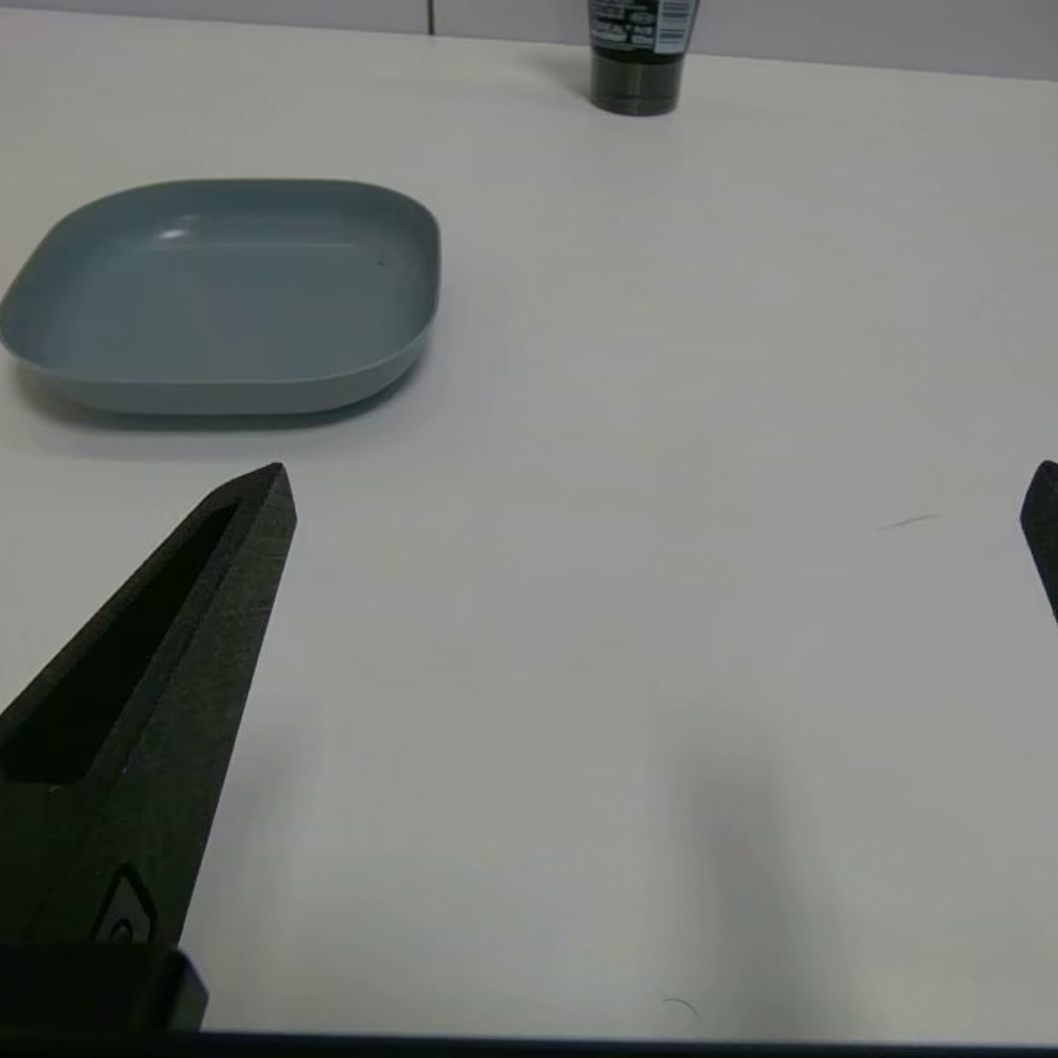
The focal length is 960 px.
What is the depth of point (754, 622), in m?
0.243
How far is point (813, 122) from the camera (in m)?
0.499
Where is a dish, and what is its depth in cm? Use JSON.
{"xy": [228, 294], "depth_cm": 33.7}
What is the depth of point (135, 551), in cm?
25.0
